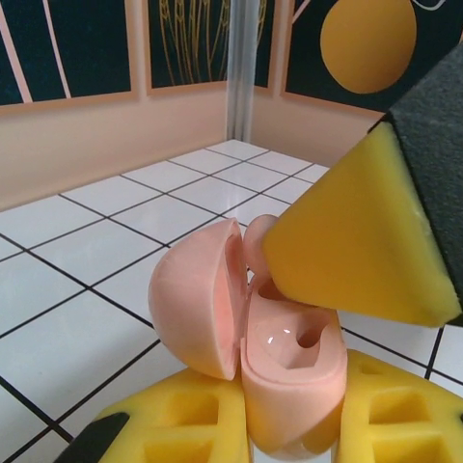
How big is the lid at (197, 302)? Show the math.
Physical size ≈ 2.7 cm
Edge pixels: (197, 231), (197, 370)
Size in pixels = 370 - 231 = 139 px
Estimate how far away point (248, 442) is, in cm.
6.4
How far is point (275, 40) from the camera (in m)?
0.77
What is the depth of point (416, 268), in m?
0.06
